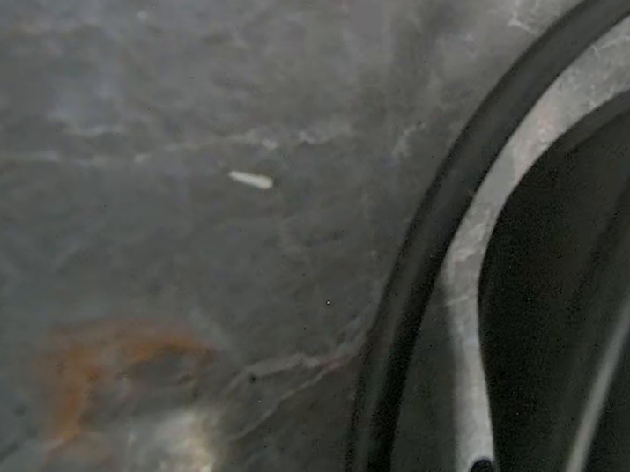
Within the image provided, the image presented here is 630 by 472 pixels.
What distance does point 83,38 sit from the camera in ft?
0.242

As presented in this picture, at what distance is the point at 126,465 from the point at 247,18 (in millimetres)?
53

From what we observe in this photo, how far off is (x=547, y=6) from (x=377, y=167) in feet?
0.154

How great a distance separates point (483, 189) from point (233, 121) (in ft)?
0.153

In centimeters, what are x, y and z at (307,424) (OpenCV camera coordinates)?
(0.0, 2.6, 9.8)

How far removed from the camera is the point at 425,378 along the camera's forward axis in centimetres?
10.8

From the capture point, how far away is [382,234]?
0.097 meters

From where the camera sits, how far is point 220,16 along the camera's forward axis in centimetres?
7.9

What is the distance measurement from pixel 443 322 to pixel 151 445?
0.046 metres

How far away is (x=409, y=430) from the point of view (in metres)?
0.108

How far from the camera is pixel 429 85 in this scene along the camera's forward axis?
95mm

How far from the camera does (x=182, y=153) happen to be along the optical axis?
8.1cm

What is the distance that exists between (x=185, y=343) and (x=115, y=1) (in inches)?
1.56

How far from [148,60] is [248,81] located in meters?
0.012

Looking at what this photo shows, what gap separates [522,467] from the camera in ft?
0.206

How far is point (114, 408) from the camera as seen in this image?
0.085 m

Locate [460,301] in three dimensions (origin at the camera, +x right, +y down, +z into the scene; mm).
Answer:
(26, 11, 108)

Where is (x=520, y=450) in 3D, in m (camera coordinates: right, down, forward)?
(0.023, 0.023, 0.066)
